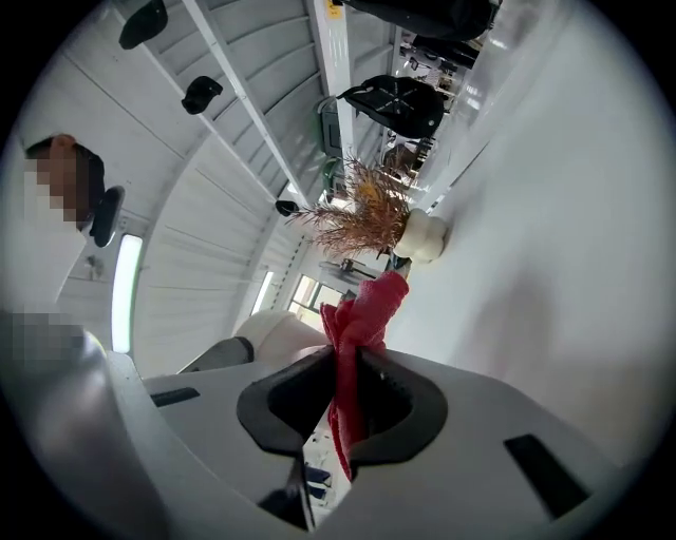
Pick the nearer of the crumpled red cloth located at x=359, y=323 and the point at x=440, y=351. Tell me briefly.
The closer one is the crumpled red cloth located at x=359, y=323.
Estimate depth: the point at x=449, y=313. Tell me briefly.
The camera is 0.180 metres from the point at x=449, y=313.
From the camera, how far is the point at x=232, y=248? Tell me briefly.
2.368 metres.
Tell me the distance from the viewpoint to the point at x=238, y=151. Tell me briefly.
0.827 metres or so.
Which of the point at x=451, y=218 or the point at x=230, y=223 is the shorter distance from the camera? Tell me briefly.
The point at x=451, y=218 sits closer.
